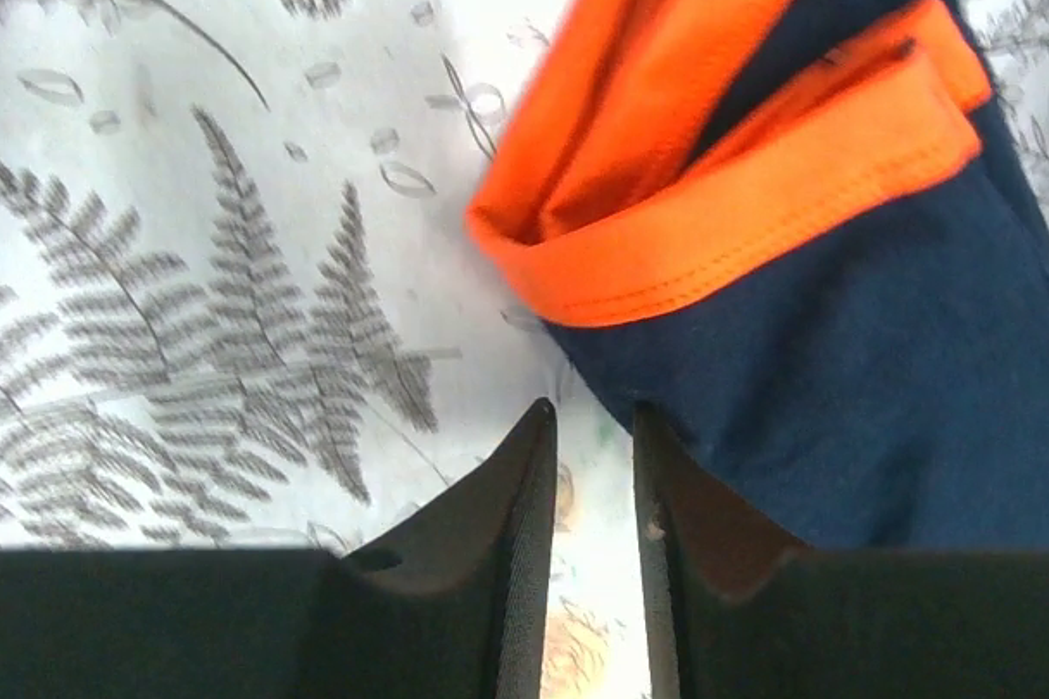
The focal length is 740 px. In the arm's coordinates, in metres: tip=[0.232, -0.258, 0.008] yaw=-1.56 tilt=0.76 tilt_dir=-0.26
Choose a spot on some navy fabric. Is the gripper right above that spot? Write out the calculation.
Navy fabric: at (875, 385)
Going straight down, the gripper lands at: (590, 410)
Gap right in the picture ≈ 0.052 m
Gap up in the picture ≈ 0.007 m
Picture right, in the arm's axes = (cos(yaw), sin(yaw)) = (cos(-1.56), sin(-1.56)) = (0.011, -1.000)
Picture up, in the arm's axes = (-sin(yaw), cos(yaw)) = (1.000, 0.011)
Move = gap right · picture right + gap up · picture up = 0.052 · (0.011, -1.000) + 0.007 · (1.000, 0.011) = (0.008, -0.052) m
Target = tip + move = (0.232, -0.258) + (0.008, -0.052) = (0.240, -0.310) m
Distance to move = √(0.008² + (-0.052)²) = 0.053 m
Lined up (within 0.02 m)? 0.053 ≥ 0.02, so no
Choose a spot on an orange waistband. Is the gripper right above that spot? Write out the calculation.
Orange waistband: at (616, 237)
Going straight down, the gripper lands at: (590, 410)
Gap right in the picture ≈ -0.001 m
Gap up in the picture ≈ 0.037 m
Picture right, in the arm's axes = (cos(yaw), sin(yaw)) = (cos(-1.56), sin(-1.56)) = (0.011, -1.000)
Picture up, in the arm's axes = (-sin(yaw), cos(yaw)) = (1.000, 0.011)
Move = gap right · picture right + gap up · picture up = -0.001 · (0.011, -1.000) + 0.037 · (1.000, 0.011) = (0.037, 0.001) m
Target = tip + move = (0.232, -0.258) + (0.037, 0.001) = (0.269, -0.257) m
Distance to move = √(0.037² + 0.001²) = 0.037 m
Lined up (within 0.02 m)? 0.037 ≥ 0.02, so no
